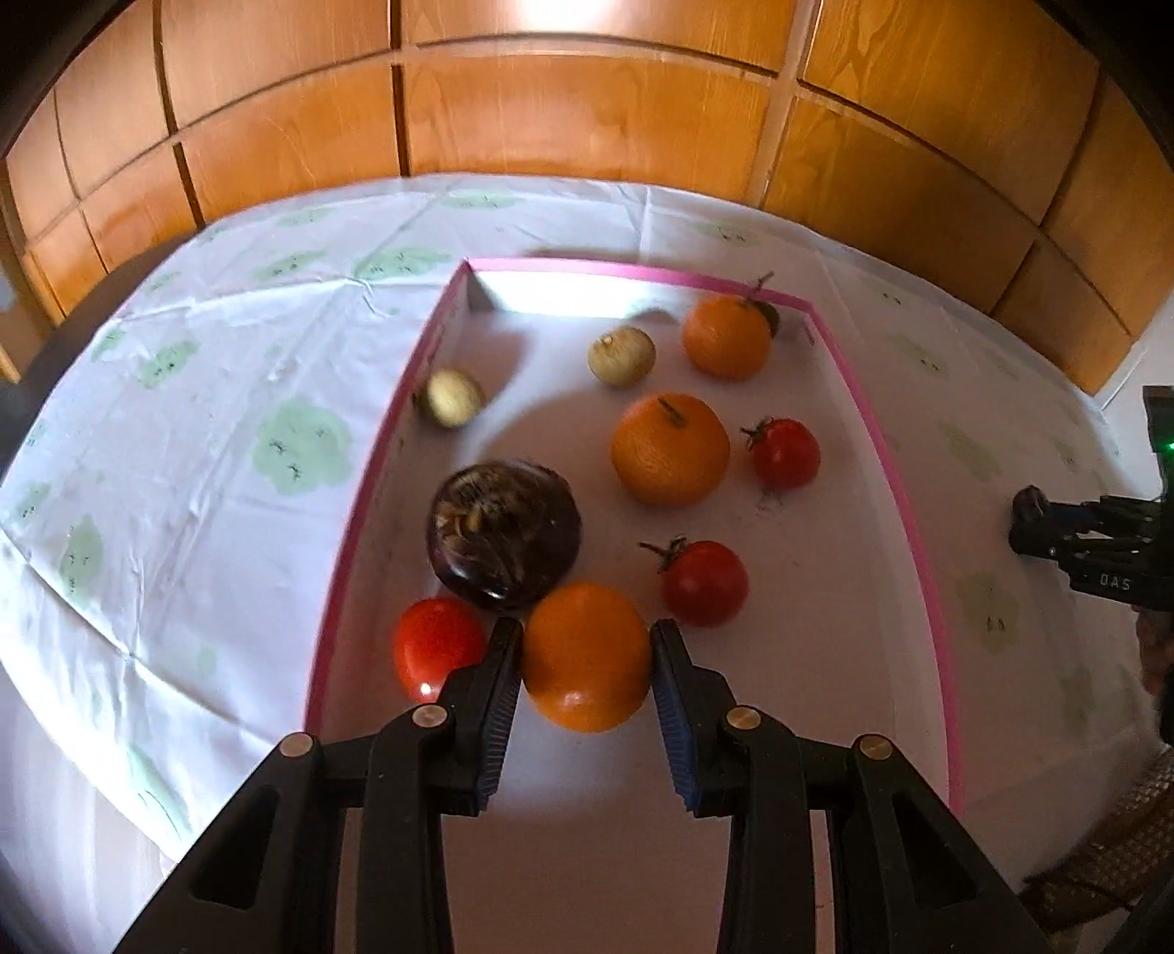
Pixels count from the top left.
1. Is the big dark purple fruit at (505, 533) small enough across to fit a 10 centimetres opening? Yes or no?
Yes.
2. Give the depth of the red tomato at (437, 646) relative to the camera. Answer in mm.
About 105 millimetres from the camera.
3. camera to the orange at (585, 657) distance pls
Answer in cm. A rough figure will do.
Approximately 10 centimetres.
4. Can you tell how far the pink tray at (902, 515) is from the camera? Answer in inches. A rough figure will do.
Its depth is about 5 inches.
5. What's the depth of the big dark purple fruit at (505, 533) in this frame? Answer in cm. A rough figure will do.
Depth: 12 centimetres.
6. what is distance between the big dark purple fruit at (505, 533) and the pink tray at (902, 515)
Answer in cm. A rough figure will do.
Just about 14 centimetres.
